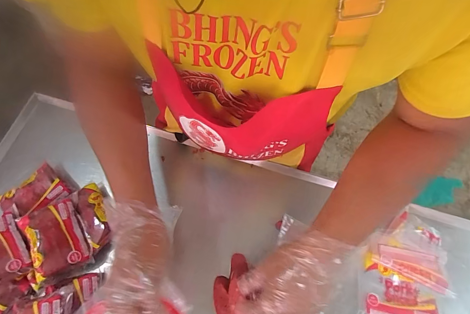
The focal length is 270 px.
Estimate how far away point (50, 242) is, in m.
0.488
